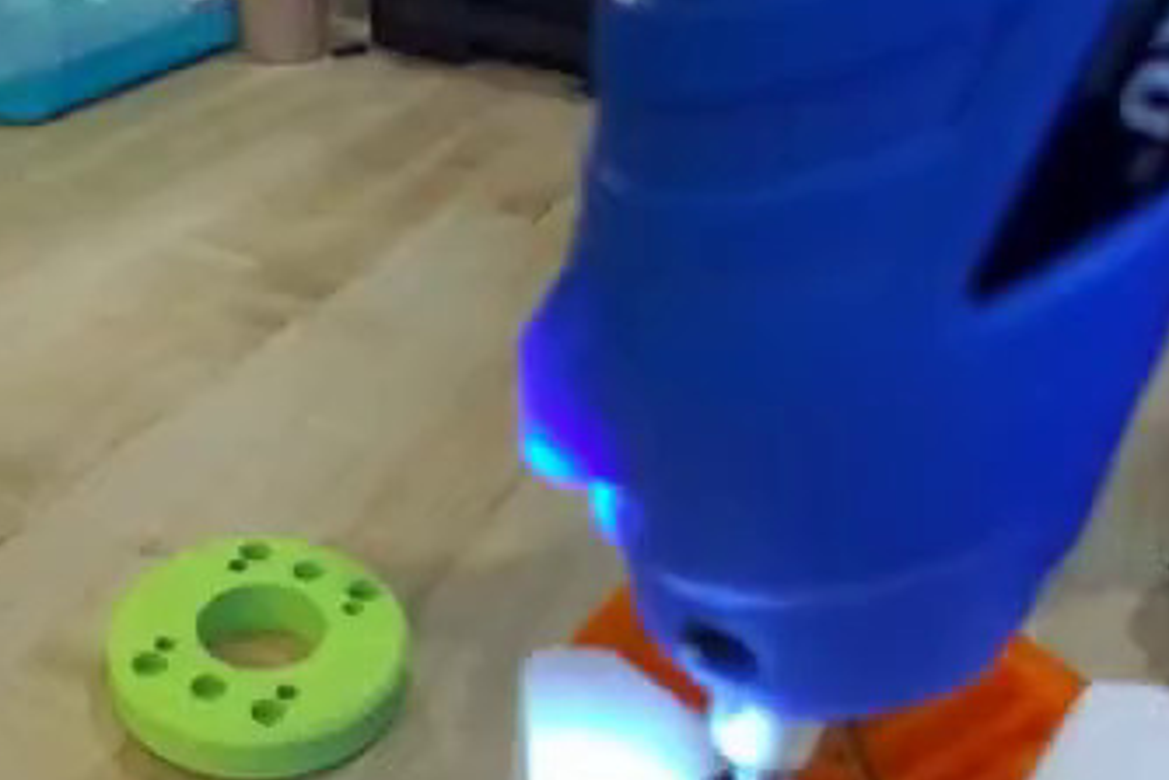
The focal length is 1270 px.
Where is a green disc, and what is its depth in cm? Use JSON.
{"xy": [239, 722], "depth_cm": 35.0}
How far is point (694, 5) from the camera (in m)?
0.102
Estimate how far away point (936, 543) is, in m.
0.120
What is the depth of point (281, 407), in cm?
51.5
